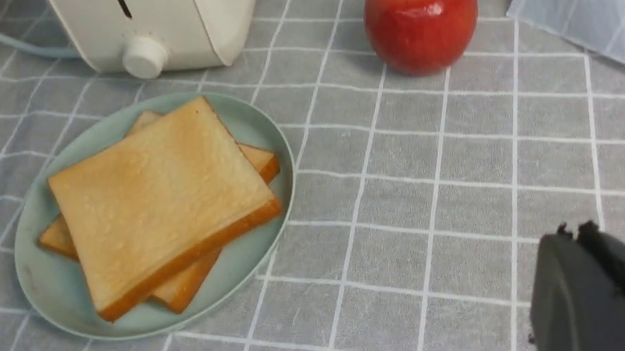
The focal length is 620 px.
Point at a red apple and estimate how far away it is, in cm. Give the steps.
Location: (420, 1)
Edges: (364, 16), (477, 16)
Size in pixels = 477 - 364 = 113 px
Physical size ~ 7.9 cm
Distance = focal length * physical size / size in pixels = 620 * 7.9 / 113 = 43.3 cm
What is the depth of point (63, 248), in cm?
39.9
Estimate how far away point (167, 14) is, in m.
0.441
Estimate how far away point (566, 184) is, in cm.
38.7
